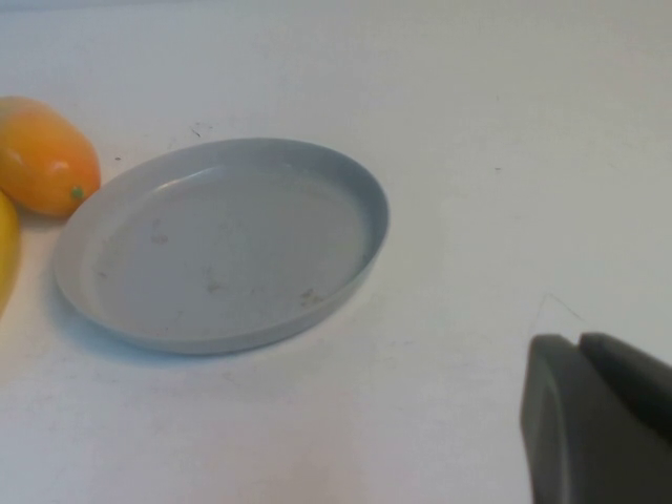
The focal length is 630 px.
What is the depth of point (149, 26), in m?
0.690
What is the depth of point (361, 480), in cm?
26.8
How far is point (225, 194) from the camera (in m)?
0.431
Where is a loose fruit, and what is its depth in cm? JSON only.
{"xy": [42, 159], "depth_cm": 40.1}
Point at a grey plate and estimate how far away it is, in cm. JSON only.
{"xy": [347, 201], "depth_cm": 41.2}
